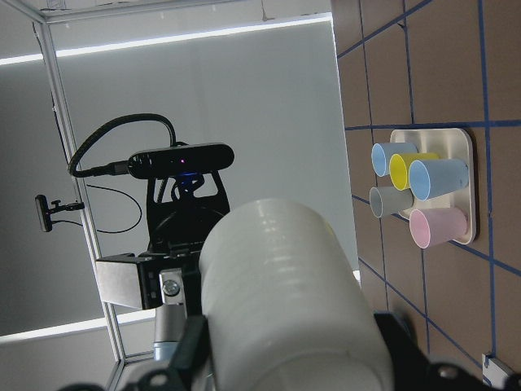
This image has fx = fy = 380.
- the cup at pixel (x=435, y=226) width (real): 0.065 m
